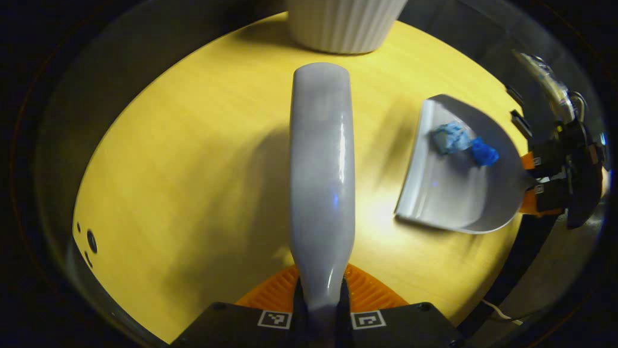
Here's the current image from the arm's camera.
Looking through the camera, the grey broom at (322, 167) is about 8.9 centimeters away.
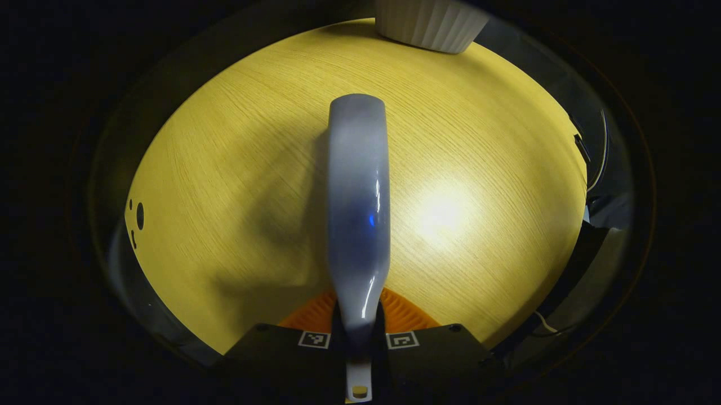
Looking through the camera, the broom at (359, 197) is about 8.3 centimeters away.
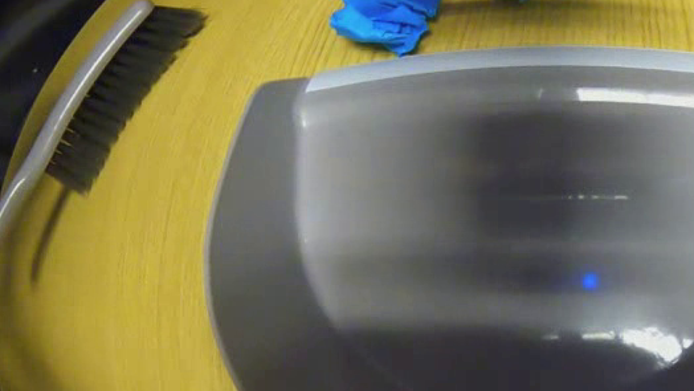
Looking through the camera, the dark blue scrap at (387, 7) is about 16.1 centimeters away.
